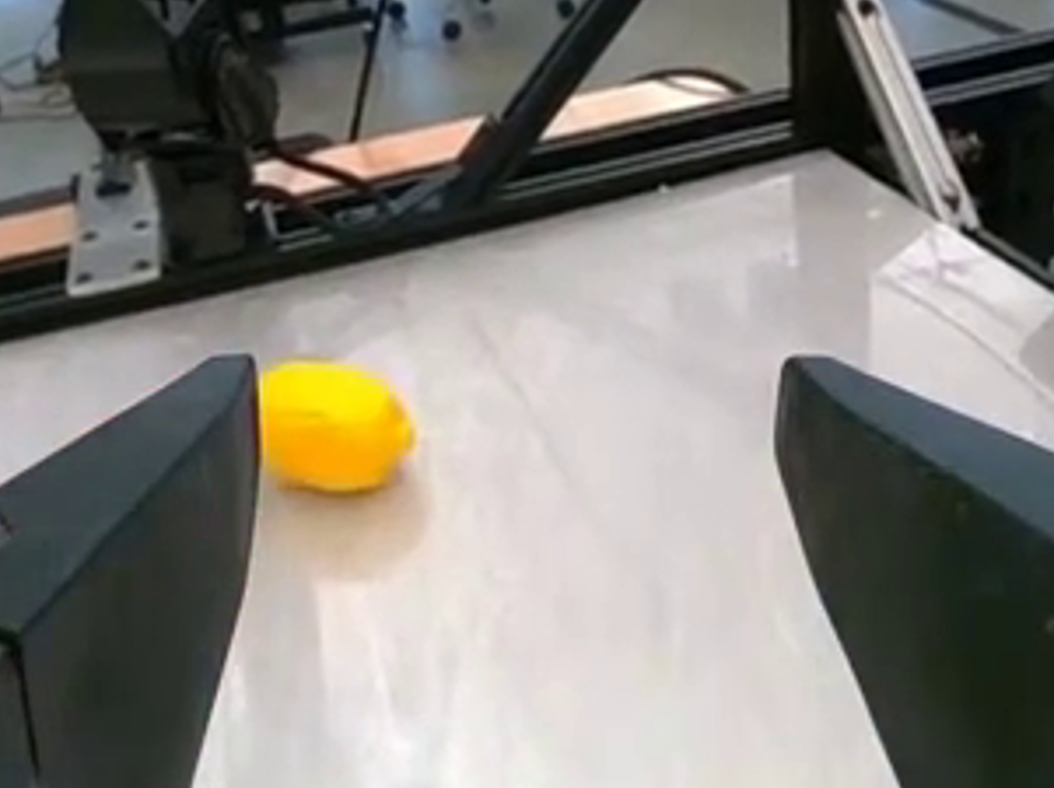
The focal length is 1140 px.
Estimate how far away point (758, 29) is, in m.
3.060
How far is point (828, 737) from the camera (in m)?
0.324
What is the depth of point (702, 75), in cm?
78.6
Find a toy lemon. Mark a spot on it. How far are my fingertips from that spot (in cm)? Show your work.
Where the fingertips would meet: pixel (531, 427), depth ≈ 11.0 cm
Toy lemon: pixel (334, 422), depth ≈ 43.6 cm
Ahead = object depth − fingertip depth = 43.6 − 11.0 = 32.6 cm
Right of the fingertips ≈ -4.5 cm
Down from the fingertips ≈ 5.5 cm
Distance = √(ahead² + right² + down²) = √(32.6² + (-4.5)² + 5.5²) = 33.4 cm
